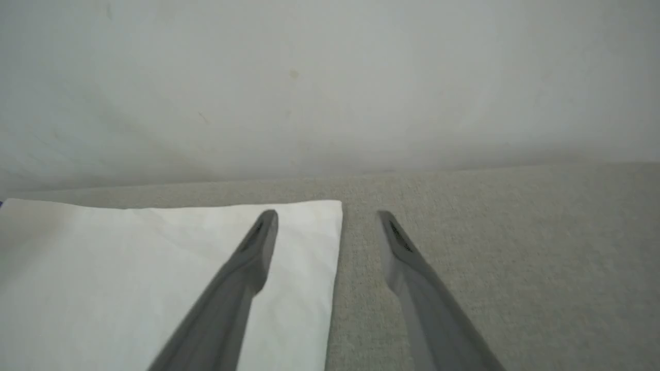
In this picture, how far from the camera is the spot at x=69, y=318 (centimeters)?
17 cm
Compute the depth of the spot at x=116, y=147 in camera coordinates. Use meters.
0.33 m
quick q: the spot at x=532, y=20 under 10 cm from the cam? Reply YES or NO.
NO
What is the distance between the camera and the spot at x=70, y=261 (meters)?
0.20 m
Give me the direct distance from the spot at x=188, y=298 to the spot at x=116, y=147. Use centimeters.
29 cm
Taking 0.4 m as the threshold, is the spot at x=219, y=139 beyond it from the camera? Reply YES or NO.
NO
